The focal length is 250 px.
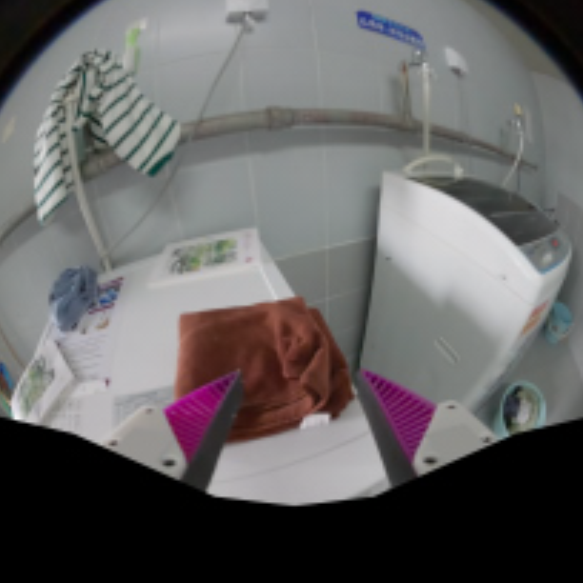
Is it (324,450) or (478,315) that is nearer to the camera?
(324,450)

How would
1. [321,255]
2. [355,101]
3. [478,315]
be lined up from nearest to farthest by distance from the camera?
1. [478,315]
2. [355,101]
3. [321,255]

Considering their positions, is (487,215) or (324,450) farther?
(487,215)

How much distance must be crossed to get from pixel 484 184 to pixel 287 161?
24.92 inches

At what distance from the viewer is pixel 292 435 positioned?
0.216m

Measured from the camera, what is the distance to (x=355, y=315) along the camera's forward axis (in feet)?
3.209

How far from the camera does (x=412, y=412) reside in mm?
96

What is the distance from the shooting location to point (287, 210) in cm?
64.1

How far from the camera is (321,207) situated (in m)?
0.669

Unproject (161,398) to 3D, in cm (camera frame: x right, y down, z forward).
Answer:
(-15.7, 13.1, 25.2)

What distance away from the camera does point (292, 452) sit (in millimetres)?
201

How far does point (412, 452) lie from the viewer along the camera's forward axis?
0.068 meters

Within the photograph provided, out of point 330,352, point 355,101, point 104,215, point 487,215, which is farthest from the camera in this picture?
point 355,101

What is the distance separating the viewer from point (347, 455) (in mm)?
193

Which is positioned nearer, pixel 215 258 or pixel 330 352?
pixel 330 352

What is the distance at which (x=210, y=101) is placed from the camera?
418 millimetres

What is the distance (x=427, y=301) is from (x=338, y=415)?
0.423 meters

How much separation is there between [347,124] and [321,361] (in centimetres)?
53.4

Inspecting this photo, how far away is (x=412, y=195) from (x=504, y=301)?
31.3cm

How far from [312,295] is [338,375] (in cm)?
59.3

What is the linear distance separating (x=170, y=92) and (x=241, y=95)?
0.562 feet

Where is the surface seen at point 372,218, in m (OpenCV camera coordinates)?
(0.261, -0.231, 0.747)

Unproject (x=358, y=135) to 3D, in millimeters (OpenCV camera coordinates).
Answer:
(186, -431, 579)
